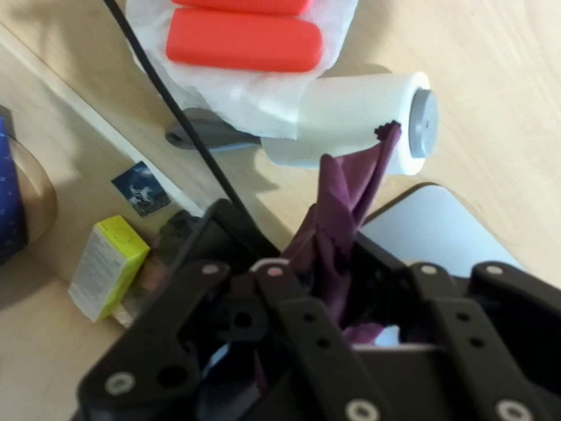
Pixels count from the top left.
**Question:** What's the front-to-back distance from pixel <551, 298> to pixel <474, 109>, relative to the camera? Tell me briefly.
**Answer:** About 220 mm further away.

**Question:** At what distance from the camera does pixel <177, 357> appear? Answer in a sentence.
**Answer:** The camera is 93 mm from pixel <177, 357>.

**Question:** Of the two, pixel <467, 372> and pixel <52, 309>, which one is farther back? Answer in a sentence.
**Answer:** It would be pixel <52, 309>.

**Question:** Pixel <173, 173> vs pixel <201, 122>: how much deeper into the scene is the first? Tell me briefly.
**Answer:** Around 61 mm, I think.

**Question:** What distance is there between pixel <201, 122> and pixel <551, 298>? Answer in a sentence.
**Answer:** I get 304 mm.

